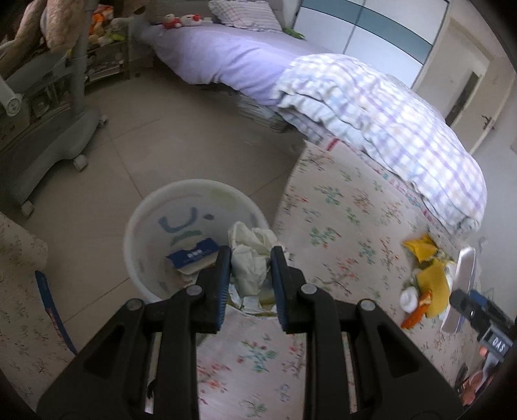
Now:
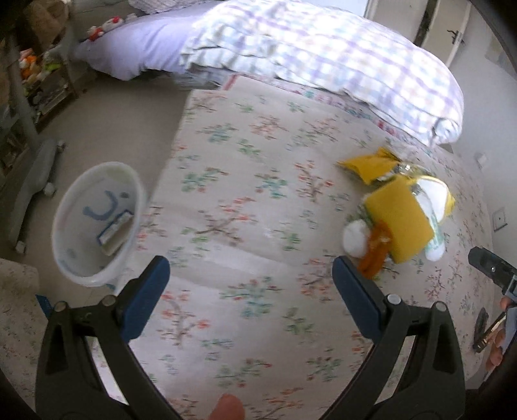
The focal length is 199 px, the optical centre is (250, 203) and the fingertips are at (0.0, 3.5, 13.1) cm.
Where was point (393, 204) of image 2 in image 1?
[434, 279]
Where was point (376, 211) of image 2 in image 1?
[425, 283]
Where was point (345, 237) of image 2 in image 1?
[402, 298]
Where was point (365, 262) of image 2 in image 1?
[410, 316]
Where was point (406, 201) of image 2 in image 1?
[441, 278]
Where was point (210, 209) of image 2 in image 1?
[331, 264]
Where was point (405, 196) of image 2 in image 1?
[441, 274]
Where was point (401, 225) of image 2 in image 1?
[437, 294]
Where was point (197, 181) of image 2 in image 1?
[321, 237]
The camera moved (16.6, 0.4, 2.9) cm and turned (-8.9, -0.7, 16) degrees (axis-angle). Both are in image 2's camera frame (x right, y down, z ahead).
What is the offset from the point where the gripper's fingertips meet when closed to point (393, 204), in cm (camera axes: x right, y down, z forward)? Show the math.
Same point in image 1: (434, 279)
Lens distortion: too large to triangulate
Depth by eye ≈ 17.5 cm
Right of the camera ≈ 15.4 cm
Down from the camera ≈ 0.1 cm
Offset = (right, down, depth) - fingertips = (15.4, 0.1, 17.5) - (0.0, 3.5, 13.1) = (15.4, -3.4, 4.4) cm
Between the fingers? no
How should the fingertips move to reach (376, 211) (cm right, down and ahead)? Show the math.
Same point in image 1: (425, 283)
Lens distortion: too large to triangulate
Depth by eye ≈ 17.9 cm
Right of the camera ≈ 13.3 cm
Down from the camera ≈ 0.9 cm
Offset = (right, down, depth) - fingertips = (13.3, 0.9, 17.9) - (0.0, 3.5, 13.1) = (13.3, -2.6, 4.8) cm
Between the fingers? no
